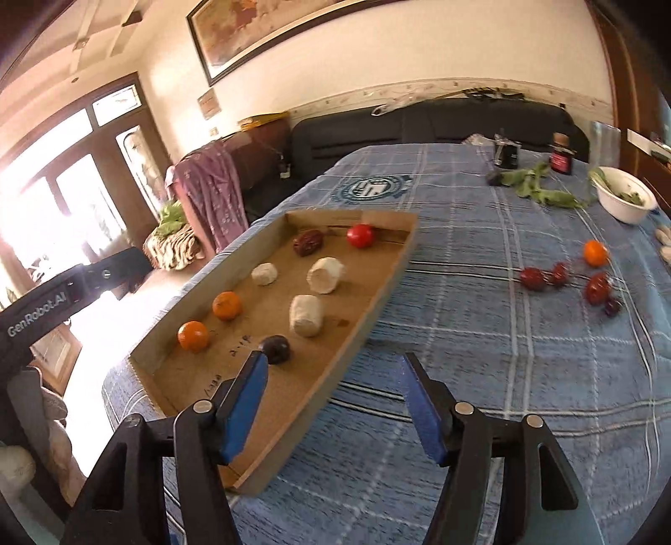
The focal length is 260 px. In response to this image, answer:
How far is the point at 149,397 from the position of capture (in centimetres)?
15.9

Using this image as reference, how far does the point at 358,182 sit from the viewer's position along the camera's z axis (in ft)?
1.620

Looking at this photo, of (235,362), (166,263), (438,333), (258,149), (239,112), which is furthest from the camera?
(166,263)

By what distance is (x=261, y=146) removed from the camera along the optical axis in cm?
151.7

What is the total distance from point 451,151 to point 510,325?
0.543m

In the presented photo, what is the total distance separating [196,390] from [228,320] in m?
0.085

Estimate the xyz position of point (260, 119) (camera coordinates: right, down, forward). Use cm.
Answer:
(-49.9, -119.6, 148.0)

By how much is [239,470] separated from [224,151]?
5.220 feet

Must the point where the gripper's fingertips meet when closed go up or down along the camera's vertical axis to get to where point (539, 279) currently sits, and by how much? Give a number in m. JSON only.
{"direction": "up", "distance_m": 0.046}

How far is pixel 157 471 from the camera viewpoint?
0.051m

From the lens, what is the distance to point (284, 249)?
14.00 inches

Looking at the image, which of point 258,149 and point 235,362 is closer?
point 235,362

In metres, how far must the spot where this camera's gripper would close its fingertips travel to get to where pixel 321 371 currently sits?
0.070

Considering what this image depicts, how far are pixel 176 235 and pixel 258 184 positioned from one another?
36.17 inches

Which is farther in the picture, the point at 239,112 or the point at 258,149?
the point at 239,112

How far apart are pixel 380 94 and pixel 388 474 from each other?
1783 mm

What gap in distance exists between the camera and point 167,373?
0.226 meters

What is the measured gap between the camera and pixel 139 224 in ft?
8.059

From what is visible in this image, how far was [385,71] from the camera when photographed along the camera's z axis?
1.137 meters

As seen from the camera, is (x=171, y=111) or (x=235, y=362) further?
(x=171, y=111)

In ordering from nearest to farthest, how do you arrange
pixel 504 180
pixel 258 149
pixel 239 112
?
1. pixel 504 180
2. pixel 258 149
3. pixel 239 112

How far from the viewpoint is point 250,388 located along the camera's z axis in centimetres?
9.0

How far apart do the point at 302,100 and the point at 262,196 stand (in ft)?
2.868

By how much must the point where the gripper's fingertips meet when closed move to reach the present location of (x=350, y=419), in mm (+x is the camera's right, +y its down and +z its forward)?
(12, 54, 34)

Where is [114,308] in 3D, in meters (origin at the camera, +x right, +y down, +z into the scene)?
(-2.568, 0.223, 2.237)

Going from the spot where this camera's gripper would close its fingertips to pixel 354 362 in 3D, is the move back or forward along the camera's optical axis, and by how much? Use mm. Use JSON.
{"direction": "forward", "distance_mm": 69}

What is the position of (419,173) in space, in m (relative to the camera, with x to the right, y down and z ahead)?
(0.177, -0.233, 0.459)
